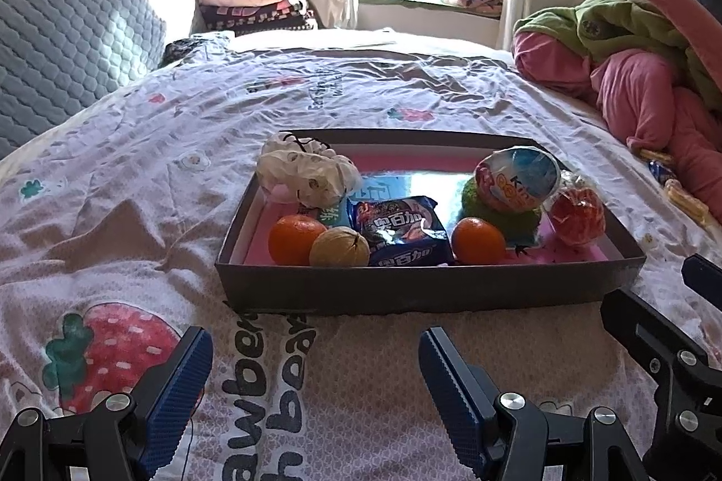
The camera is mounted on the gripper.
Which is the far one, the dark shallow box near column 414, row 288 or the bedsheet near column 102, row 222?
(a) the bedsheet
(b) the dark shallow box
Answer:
(a) the bedsheet
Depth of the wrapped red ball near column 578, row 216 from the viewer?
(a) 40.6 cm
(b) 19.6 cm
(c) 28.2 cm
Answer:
(b) 19.6 cm
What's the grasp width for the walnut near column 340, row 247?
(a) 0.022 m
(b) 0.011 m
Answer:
(a) 0.022 m
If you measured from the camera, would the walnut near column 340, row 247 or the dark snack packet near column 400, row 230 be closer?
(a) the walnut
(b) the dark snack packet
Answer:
(a) the walnut
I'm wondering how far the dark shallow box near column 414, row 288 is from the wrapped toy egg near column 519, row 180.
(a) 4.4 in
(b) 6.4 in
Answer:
(a) 4.4 in
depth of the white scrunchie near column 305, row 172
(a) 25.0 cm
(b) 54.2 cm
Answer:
(a) 25.0 cm
